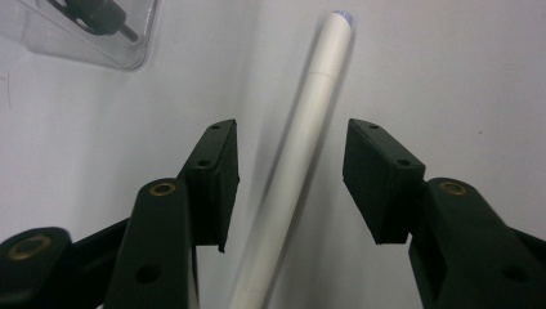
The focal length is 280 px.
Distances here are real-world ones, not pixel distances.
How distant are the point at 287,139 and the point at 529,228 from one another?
4.44 inches

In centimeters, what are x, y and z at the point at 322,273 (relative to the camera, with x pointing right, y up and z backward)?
(2.2, -5.3, -12.5)

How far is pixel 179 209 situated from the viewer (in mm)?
64

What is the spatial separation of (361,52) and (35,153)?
0.159 metres

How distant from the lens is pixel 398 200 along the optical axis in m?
0.075

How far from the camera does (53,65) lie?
131 mm

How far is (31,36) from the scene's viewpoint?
12.9 cm

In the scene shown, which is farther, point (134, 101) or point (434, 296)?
point (134, 101)

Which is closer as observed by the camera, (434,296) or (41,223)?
(434,296)

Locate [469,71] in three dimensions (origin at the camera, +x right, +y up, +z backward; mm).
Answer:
(88, 37, -124)

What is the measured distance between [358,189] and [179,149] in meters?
0.081

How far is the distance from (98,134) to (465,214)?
0.473ft

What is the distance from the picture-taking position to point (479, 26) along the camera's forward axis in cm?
12.4

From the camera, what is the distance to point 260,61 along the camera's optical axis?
128 millimetres

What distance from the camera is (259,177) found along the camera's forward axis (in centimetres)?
12.7

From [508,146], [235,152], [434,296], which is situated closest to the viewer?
[434,296]

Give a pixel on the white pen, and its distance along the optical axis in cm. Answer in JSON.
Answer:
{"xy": [303, 135], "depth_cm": 11.5}

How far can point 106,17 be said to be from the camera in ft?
0.323
